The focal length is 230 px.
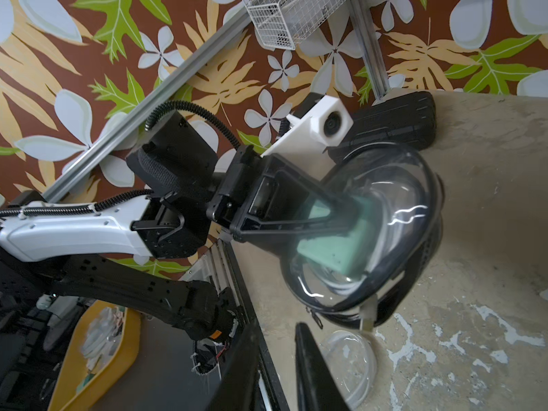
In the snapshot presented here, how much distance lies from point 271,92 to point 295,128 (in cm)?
50.9

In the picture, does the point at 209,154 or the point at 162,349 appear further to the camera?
the point at 162,349

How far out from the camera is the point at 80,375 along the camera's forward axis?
697mm

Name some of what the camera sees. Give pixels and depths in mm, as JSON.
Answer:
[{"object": "mint plug", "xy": [331, 245], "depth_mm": 140}]

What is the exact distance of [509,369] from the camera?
0.888 ft

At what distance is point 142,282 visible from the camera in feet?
1.319

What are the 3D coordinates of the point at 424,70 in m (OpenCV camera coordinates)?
(0.412, -0.342, 0.626)

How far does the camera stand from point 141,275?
16.02 inches

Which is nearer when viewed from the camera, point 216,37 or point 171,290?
point 171,290

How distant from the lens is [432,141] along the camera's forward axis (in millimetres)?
515

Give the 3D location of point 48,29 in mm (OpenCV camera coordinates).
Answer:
(-431, -314, 441)

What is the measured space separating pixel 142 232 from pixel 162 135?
0.114m

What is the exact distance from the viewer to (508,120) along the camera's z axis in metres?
0.452

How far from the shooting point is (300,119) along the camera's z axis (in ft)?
0.696

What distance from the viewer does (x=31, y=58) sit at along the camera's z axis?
1.465ft

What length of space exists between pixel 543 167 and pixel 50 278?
773mm

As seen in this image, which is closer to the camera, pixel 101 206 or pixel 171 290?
pixel 101 206
